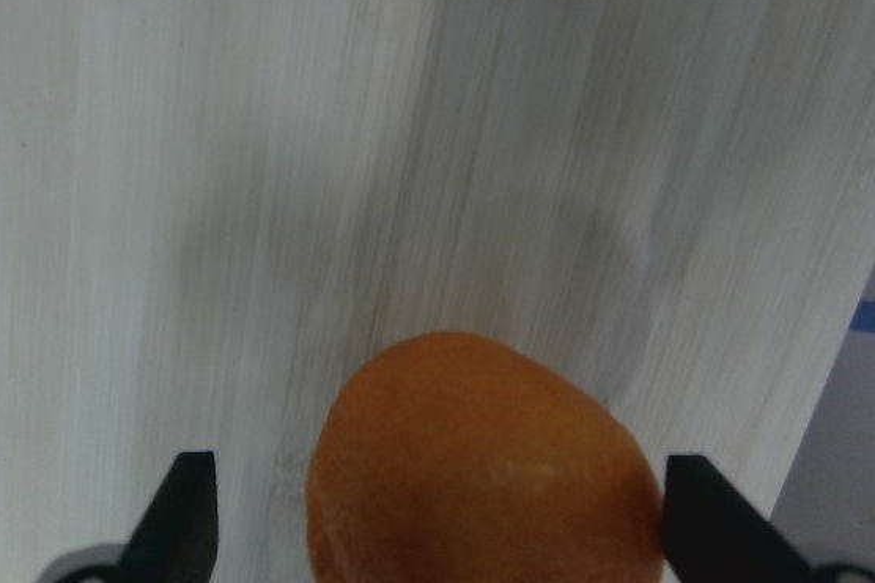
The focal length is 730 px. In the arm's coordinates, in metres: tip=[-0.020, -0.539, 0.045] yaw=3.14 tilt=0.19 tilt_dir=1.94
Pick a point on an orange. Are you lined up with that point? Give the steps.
Orange: pixel (468, 465)
Going straight down, the gripper lands at: (432, 469)
Error right in the image: about 0.005 m
Error up in the image: about 0.013 m
Image right, in the arm's axes = (cos(yaw), sin(yaw)) = (cos(3.14), sin(3.14)) = (-1.000, 0.002)
Image up, in the arm's axes = (-sin(yaw), cos(yaw)) = (-0.002, -1.000)
Move = error right * image right + error up * image up = 0.005 * (-1.000, 0.002) + 0.013 * (-0.002, -1.000) = (-0.005, -0.013) m
New position = tip + move = (-0.020, -0.539) + (-0.005, -0.013) = (-0.025, -0.552) m
Length of the move = sqrt((-0.005)^2 + (-0.013)^2) = 0.014 m
Lined up (within 0.02 m)? 0.014 < 0.02, so yes
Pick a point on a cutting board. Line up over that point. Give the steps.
Cutting board: pixel (274, 111)
Going straight down, the gripper lands at: (432, 469)
Error right in the image: about -0.032 m
Error up in the image: about 0.074 m
Image right, in the arm's axes = (cos(yaw), sin(yaw)) = (cos(3.14), sin(3.14)) = (-1.000, 0.002)
Image up, in the arm's axes = (-sin(yaw), cos(yaw)) = (-0.002, -1.000)
Move = error right * image right + error up * image up = -0.032 * (-1.000, 0.002) + 0.074 * (-0.002, -1.000) = (0.032, -0.074) m
New position = tip + move = (-0.020, -0.539) + (0.032, -0.074) = (0.012, -0.613) m
Length of the move = sqrt(0.032^2 + (-0.074)^2) = 0.081 m
Lined up before the move (within 0.02 m)? 0.081 >= 0.02, so no
